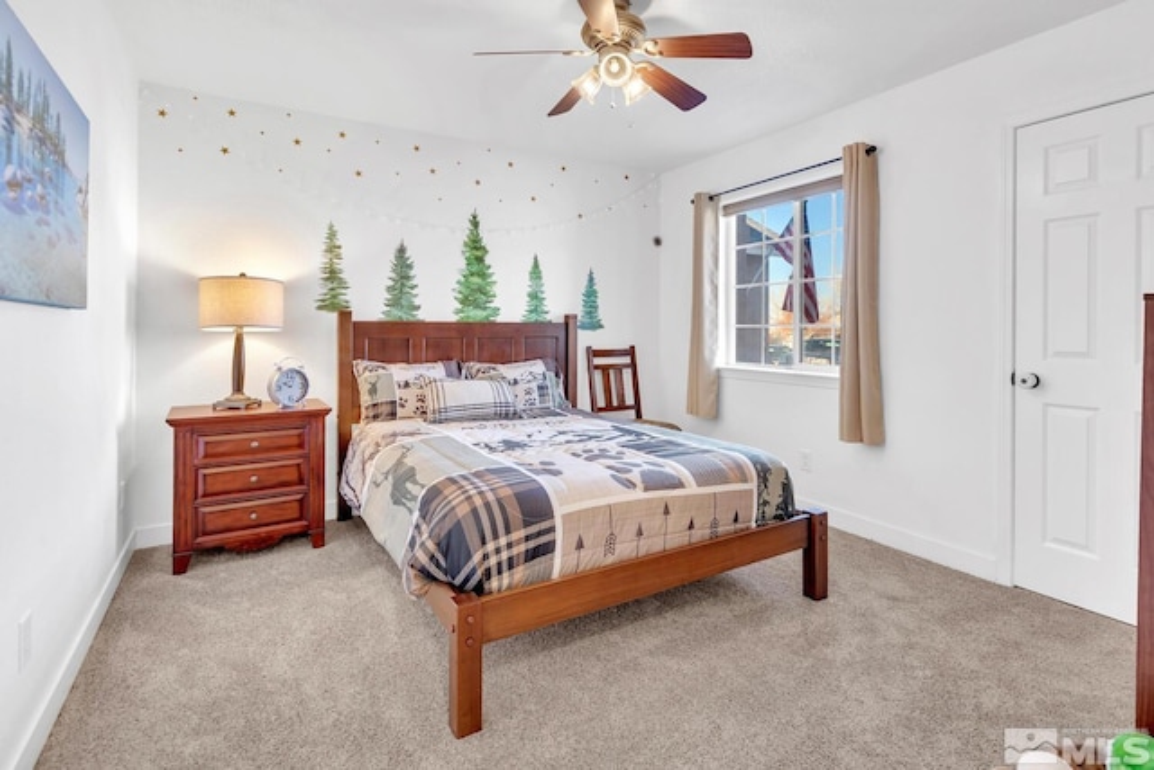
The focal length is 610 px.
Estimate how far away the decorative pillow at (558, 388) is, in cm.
399.2
